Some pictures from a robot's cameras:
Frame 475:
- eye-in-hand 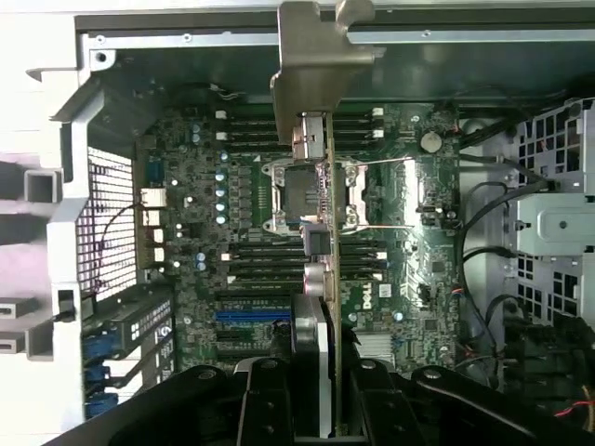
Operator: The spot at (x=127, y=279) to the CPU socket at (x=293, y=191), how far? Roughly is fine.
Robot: 17cm.
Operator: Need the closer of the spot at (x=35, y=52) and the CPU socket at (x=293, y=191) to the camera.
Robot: The spot at (x=35, y=52).
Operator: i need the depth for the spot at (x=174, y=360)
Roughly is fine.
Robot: 36cm.
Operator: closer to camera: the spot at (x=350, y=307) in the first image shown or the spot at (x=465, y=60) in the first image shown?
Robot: The spot at (x=465, y=60) in the first image shown.
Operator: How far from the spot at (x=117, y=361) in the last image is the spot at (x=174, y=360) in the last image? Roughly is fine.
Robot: 11cm.
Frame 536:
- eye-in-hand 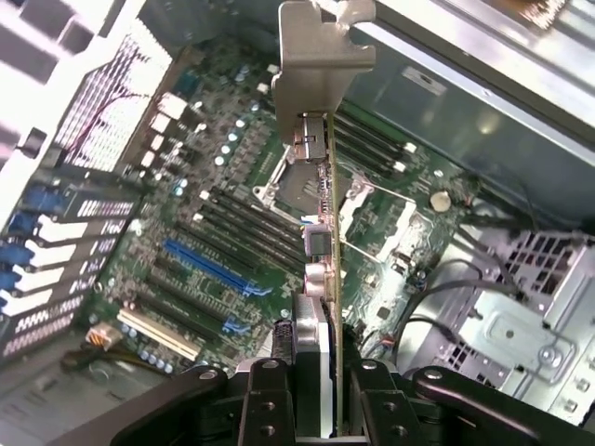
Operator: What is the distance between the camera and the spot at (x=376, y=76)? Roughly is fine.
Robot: 28cm.
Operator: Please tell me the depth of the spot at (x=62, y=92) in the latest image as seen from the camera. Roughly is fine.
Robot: 21cm.
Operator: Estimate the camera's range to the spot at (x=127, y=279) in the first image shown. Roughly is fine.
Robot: 31cm.
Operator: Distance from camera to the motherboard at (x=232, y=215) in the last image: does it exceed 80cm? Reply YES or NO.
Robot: NO.
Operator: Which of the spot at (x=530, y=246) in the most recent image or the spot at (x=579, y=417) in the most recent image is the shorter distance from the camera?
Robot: The spot at (x=579, y=417) in the most recent image.
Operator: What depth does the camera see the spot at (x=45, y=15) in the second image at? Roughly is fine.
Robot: 35cm.
